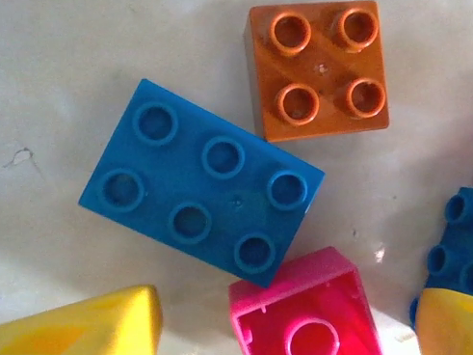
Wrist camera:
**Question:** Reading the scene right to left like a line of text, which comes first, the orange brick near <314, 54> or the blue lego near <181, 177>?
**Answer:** the orange brick

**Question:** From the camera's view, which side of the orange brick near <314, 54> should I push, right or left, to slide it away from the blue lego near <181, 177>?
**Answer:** left

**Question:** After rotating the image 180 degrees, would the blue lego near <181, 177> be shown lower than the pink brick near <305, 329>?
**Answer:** yes

